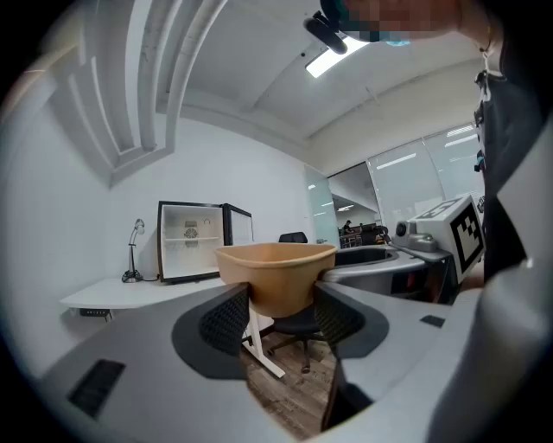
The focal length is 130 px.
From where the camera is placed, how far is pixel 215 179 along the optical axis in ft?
3.898

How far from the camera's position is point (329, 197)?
8.811 feet

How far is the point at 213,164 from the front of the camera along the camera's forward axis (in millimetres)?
1200

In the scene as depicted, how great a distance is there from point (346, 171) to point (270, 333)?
3.281 metres

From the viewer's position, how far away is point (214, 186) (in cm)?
117.1

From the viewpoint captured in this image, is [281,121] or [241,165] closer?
[241,165]

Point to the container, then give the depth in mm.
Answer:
(276,269), 102 mm

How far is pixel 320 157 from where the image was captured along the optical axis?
8.741ft

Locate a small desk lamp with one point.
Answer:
(131,263)

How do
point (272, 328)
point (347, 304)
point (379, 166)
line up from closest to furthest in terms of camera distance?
point (347, 304) → point (272, 328) → point (379, 166)

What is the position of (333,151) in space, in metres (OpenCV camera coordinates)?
(1.142, -1.459, 2.473)

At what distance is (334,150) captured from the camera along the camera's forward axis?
244.4 cm

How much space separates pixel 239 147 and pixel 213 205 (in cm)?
103.6

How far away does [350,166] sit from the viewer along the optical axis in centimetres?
225.6

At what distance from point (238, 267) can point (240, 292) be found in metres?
0.024

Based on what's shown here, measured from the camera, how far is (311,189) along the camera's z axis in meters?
2.296

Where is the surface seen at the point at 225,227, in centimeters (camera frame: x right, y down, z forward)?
(-36.0, 5.2, 82.2)

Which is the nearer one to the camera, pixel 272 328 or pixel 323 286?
pixel 323 286

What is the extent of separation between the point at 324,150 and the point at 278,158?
1.360m

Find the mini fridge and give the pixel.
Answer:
(192, 242)
